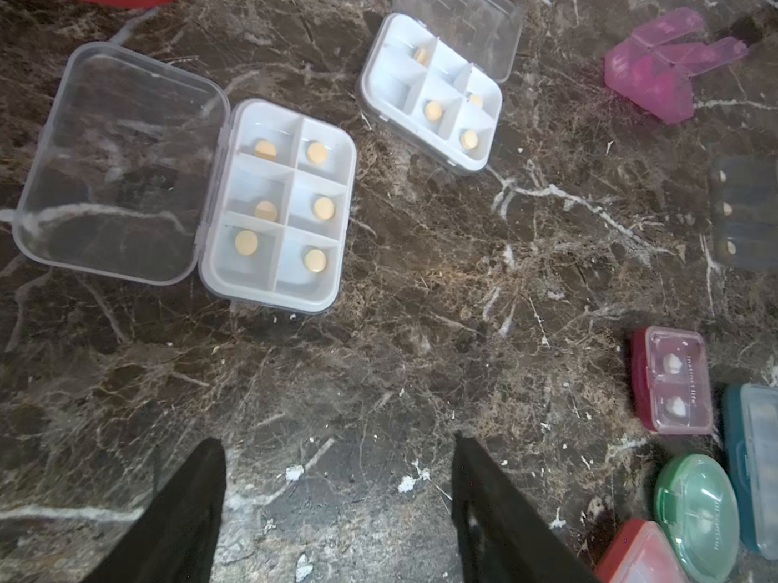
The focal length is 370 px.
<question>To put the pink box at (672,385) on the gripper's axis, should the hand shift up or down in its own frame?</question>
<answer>down</answer>
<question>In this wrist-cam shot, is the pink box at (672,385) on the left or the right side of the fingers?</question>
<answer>right</answer>
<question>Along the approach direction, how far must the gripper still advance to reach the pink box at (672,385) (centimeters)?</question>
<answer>about 13.3 centimeters</answer>
